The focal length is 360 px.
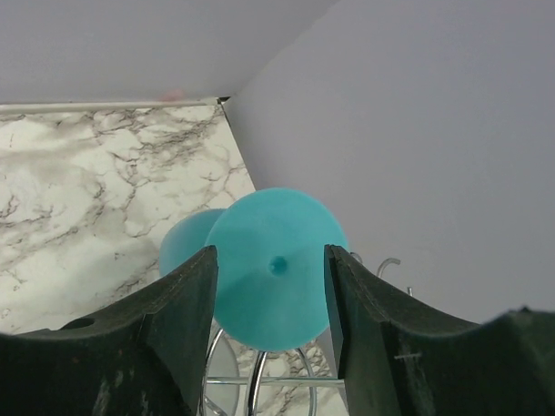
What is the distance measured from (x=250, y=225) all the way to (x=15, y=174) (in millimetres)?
297

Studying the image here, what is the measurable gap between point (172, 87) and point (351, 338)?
1.482 feet

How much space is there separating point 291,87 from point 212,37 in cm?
13.5

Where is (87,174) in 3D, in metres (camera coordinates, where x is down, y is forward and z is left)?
(-0.036, 0.384, 0.203)

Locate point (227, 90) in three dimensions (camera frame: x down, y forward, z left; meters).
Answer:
(-0.178, 0.543, 0.077)

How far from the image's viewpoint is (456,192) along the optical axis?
1.244 ft

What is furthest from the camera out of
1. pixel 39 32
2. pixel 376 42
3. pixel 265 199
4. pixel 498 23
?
pixel 376 42

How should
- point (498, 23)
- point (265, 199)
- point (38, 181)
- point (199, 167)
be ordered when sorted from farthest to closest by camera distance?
point (199, 167) > point (38, 181) > point (498, 23) > point (265, 199)

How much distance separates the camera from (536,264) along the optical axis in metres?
0.343

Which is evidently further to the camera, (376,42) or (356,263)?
(376,42)

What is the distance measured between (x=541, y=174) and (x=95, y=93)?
1.547ft

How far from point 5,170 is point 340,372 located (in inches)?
14.37

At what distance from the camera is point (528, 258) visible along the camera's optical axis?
34.7cm

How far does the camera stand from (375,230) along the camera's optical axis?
0.455 metres

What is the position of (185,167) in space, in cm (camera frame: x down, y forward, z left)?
(-5.3, 46.8, 12.0)

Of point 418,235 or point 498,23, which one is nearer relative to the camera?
point 498,23

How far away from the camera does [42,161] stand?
359 millimetres

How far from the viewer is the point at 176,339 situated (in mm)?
93

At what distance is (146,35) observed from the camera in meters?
0.354

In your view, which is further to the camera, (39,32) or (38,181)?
(38,181)

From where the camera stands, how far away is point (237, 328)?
14.8cm

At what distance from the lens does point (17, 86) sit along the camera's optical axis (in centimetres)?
34.5

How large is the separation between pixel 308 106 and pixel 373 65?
0.343 feet
